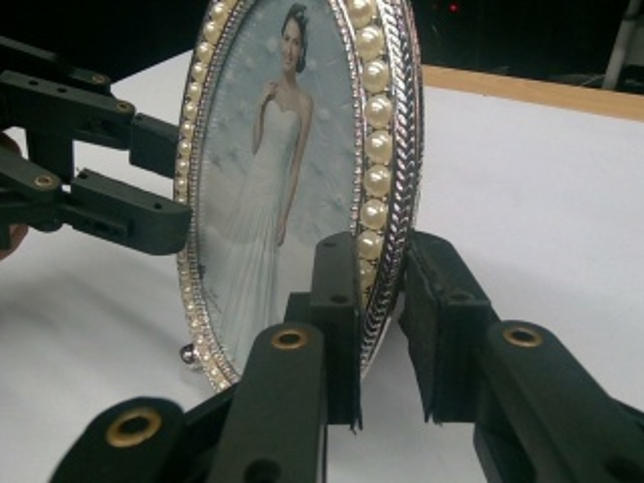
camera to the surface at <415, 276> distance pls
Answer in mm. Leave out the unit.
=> 89
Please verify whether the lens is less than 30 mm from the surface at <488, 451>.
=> No.
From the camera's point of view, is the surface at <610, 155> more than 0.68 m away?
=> No.
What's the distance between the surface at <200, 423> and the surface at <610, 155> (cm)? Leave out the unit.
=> 34
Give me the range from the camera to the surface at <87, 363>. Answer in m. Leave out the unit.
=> 0.22
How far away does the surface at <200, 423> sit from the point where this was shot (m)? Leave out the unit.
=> 0.06
